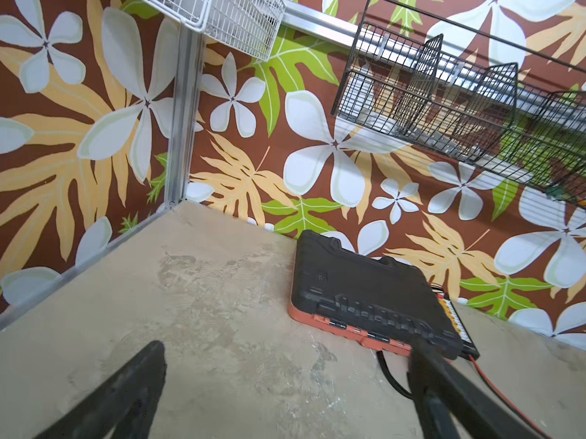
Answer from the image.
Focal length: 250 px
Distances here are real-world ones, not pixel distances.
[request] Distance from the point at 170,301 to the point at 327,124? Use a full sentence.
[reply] Going straight from the point at 327,124 to the point at 170,301 covers 41.2 centimetres.
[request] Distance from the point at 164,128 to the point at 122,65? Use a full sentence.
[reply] Going straight from the point at 122,65 to the point at 164,128 covers 15.5 centimetres.
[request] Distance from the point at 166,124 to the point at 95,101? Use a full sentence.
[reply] Going straight from the point at 95,101 to the point at 166,124 covers 18.1 centimetres.
